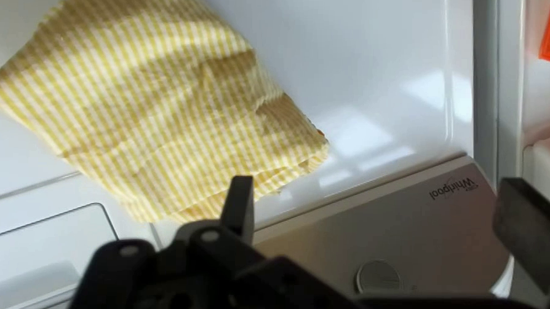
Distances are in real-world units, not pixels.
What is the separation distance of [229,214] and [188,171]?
29.3 cm

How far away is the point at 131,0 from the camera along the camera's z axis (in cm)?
35.2

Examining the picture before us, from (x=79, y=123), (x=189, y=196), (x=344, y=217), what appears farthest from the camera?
(x=344, y=217)

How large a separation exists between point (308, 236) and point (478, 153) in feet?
1.065

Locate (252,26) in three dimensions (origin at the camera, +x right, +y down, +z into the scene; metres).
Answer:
(-0.022, -0.128, 0.448)

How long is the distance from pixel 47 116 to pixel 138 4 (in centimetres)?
11.1

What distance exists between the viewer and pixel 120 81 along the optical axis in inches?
14.74

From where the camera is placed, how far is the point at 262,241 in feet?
1.744

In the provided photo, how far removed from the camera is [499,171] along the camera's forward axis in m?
0.668

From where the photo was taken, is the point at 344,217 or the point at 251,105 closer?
the point at 251,105

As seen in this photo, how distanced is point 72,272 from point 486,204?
48.3 cm

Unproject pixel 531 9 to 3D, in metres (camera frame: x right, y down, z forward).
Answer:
(0.313, -0.177, 0.538)

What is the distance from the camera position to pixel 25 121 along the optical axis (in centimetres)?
34.0

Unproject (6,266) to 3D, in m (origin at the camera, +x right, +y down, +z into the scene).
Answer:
(-0.275, 0.115, 0.474)

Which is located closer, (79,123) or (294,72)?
(79,123)

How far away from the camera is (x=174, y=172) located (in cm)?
41.5

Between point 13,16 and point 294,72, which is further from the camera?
point 294,72

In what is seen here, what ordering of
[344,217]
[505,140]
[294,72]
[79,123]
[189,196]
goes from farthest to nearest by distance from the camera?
[505,140] → [344,217] → [294,72] → [189,196] → [79,123]

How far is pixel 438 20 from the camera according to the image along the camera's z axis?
50.7 cm

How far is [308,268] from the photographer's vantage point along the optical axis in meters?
0.508

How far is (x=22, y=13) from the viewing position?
1.267 ft

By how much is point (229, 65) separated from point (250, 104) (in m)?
0.041

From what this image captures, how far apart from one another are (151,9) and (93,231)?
255 mm
